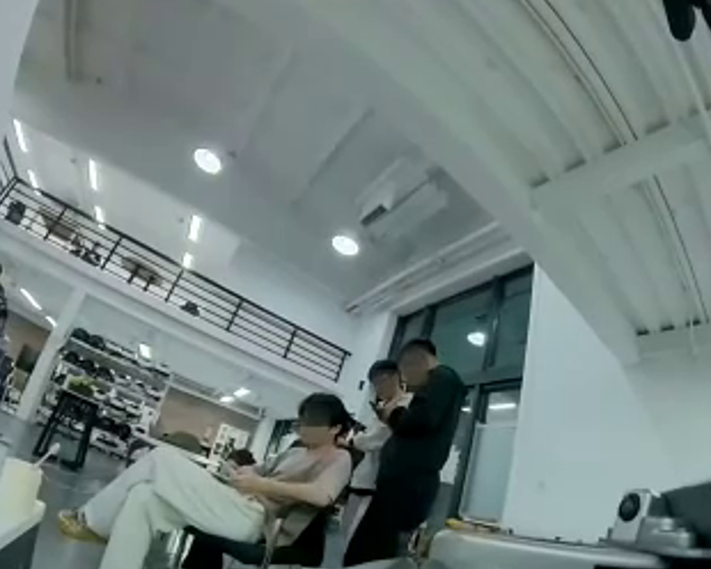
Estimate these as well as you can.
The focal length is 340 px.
Question: What's the depth of pixel [388, 200] in this frame? Answer in m.
Answer: 5.19

Question: Is it more than 6 metres from the camera to pixel [510, 503]?
Answer: No.

Question: i need the depth for pixel [216, 402]
Answer in m.
Answer: 6.98

Question: Need to know how much deeper pixel [551, 198] is than pixel [113, 528]. Answer in m.
Answer: 0.84

Question: What is the distance between the camera and pixel [654, 262]? Answer in m.
Answer: 1.88

